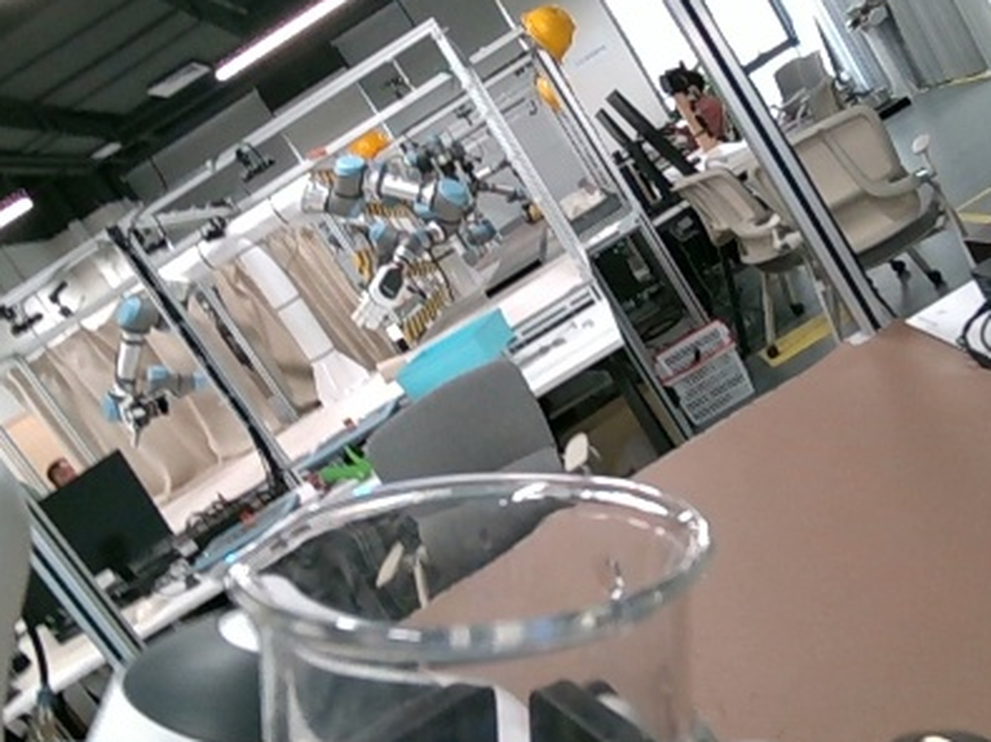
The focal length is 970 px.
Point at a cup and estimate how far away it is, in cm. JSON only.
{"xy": [475, 703], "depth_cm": 9.3}
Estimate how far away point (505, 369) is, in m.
2.390
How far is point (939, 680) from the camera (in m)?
0.671
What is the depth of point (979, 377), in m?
1.052
